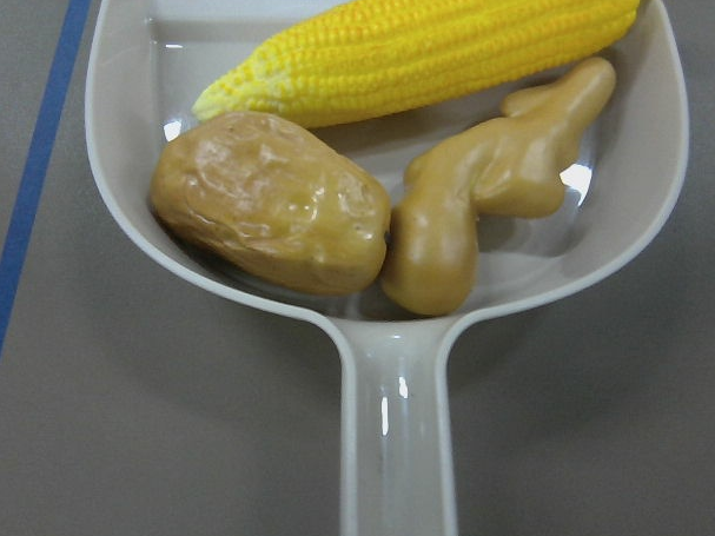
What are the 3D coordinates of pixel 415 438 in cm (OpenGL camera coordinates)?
(1.7, -5.0, -15.9)

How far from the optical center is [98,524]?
0.208 metres

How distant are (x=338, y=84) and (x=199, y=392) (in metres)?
0.133

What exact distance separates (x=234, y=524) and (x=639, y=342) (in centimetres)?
17.8

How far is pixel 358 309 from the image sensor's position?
0.221 m

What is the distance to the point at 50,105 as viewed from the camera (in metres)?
0.246

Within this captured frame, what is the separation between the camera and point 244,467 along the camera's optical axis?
214 millimetres

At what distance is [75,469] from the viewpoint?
0.212 m

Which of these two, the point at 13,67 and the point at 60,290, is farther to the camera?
the point at 13,67

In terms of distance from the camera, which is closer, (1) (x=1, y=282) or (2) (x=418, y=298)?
(2) (x=418, y=298)

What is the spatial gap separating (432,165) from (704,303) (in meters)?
0.133

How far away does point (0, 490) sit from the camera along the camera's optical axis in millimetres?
210

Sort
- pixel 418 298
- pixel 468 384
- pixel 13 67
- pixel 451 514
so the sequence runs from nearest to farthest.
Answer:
1. pixel 451 514
2. pixel 418 298
3. pixel 468 384
4. pixel 13 67

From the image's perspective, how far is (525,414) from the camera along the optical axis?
220mm

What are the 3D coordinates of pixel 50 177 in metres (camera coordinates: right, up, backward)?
(-0.134, 0.040, -0.239)

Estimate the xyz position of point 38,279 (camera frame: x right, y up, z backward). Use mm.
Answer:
(-133, -5, -229)

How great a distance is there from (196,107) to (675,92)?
18.7 cm

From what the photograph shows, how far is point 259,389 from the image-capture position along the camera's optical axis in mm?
220

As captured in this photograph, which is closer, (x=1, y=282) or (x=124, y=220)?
(x=124, y=220)

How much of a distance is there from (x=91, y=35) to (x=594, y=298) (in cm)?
25.5

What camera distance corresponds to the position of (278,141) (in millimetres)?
190

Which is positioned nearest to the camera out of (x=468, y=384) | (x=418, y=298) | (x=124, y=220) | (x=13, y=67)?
(x=124, y=220)

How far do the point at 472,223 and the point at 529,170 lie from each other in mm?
29
